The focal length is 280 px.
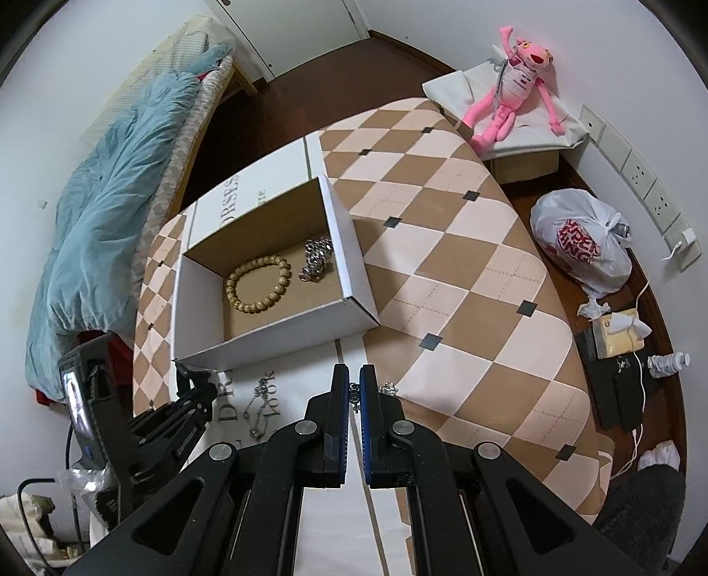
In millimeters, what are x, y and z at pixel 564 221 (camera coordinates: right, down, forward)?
(469, -155, 473)

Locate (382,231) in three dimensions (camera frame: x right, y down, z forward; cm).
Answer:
(2.7, -5.5, 26.2)

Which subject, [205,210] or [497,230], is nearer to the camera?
[497,230]

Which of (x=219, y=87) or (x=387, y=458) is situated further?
(x=219, y=87)

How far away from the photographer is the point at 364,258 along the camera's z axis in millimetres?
258

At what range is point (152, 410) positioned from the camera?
20.3 cm

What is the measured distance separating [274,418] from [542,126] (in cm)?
85.4

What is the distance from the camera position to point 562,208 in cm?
51.1

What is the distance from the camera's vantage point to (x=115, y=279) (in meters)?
0.387

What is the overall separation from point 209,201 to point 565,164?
3.022ft

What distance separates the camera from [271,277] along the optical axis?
0.942ft

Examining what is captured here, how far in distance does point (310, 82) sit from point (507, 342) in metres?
1.948

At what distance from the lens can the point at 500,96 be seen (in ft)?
1.769

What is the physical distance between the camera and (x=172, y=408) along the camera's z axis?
0.202 meters

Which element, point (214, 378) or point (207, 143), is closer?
point (214, 378)

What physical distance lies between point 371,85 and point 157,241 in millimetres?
1334

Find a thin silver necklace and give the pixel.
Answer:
[387,388]

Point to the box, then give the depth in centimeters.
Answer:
[284,329], 19.0 centimeters

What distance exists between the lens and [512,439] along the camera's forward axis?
15.6 centimetres
